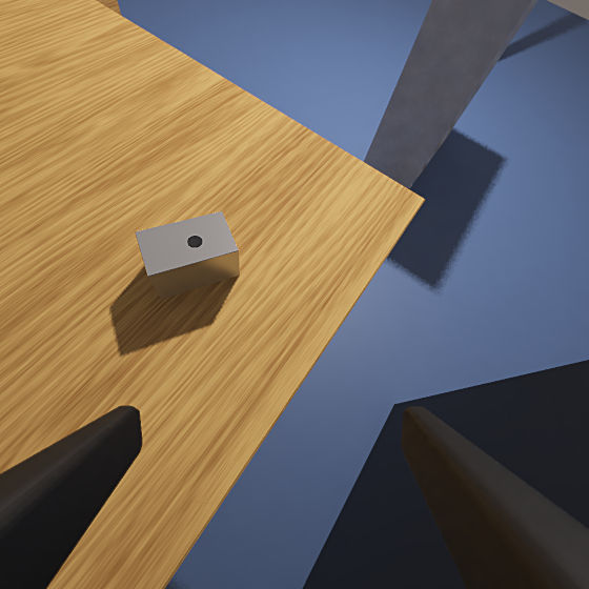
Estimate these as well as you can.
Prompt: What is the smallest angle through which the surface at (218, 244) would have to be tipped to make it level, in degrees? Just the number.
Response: 0

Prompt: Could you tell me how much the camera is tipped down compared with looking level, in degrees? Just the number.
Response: 64

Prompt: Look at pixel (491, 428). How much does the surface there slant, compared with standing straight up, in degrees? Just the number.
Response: 0

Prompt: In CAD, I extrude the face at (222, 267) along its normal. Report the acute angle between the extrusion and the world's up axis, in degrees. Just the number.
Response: 90

